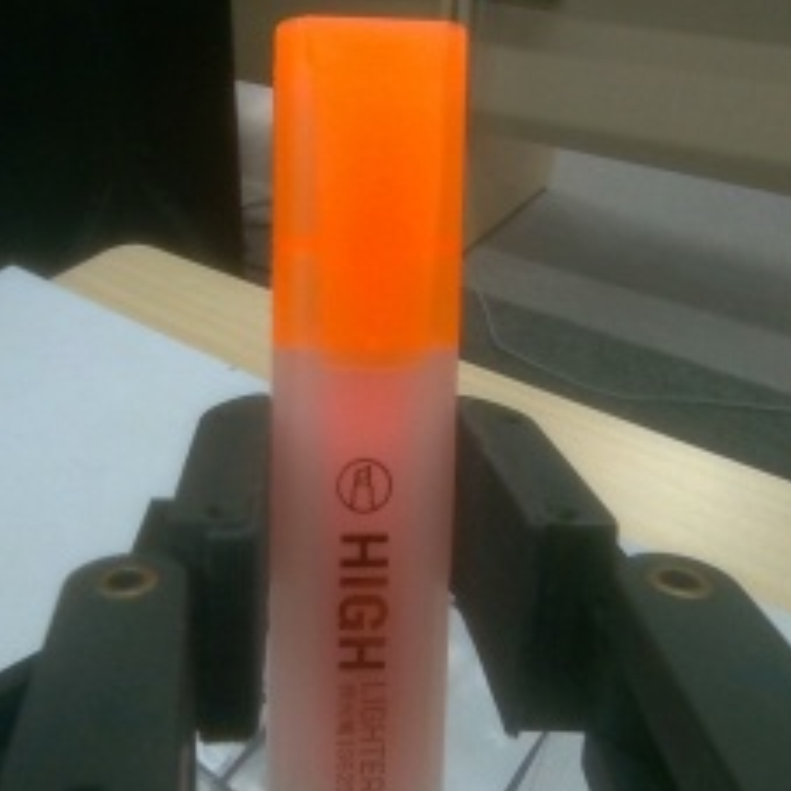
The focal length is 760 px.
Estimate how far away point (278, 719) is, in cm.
8.3
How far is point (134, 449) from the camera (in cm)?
35.9
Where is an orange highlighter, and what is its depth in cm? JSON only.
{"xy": [369, 71], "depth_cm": 7.2}
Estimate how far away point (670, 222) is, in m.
1.987
